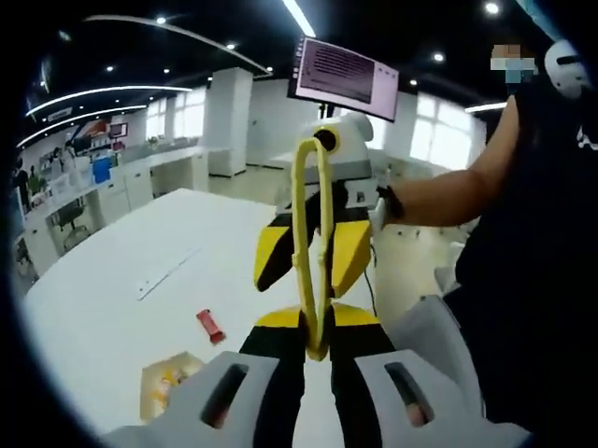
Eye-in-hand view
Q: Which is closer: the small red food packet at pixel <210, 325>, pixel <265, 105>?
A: the small red food packet at pixel <210, 325>
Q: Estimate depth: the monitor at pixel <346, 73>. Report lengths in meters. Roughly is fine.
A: 0.76 m
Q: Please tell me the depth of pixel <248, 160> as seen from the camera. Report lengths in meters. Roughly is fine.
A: 4.94 m
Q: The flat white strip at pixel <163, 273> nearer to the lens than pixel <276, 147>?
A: yep
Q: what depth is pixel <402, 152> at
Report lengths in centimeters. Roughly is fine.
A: 412 cm
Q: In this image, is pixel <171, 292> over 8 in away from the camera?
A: yep
